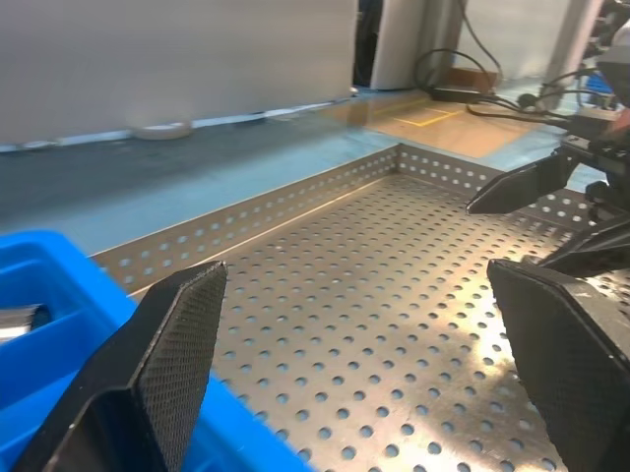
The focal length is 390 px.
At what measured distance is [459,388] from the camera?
0.21 metres

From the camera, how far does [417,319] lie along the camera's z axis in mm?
264

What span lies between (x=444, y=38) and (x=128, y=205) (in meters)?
0.97

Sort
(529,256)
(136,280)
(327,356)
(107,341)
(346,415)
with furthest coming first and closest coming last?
(529,256)
(136,280)
(327,356)
(346,415)
(107,341)

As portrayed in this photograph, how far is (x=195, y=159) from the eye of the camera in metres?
0.51

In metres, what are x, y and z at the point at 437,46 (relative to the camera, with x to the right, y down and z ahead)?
(0.325, -0.513, 1.027)

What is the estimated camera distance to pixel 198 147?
54.8cm

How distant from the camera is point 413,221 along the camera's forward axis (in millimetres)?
390

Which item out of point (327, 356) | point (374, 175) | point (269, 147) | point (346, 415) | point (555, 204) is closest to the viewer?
point (346, 415)

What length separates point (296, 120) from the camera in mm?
717

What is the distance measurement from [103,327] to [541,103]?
1017 mm

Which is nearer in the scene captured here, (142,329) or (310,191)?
(142,329)

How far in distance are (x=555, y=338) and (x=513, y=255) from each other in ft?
0.98

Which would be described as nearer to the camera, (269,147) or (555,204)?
(555,204)

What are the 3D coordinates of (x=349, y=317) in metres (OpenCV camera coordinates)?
(0.023, 0.054, 0.261)

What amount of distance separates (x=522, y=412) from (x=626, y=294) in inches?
6.66

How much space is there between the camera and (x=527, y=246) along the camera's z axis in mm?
359

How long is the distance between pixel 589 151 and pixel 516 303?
0.20m

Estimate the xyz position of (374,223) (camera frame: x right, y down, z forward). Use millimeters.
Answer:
(58, -14, 383)

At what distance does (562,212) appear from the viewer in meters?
0.40

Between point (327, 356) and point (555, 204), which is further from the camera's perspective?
point (555, 204)

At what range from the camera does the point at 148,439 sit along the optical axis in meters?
0.06

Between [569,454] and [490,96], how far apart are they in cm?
103.9
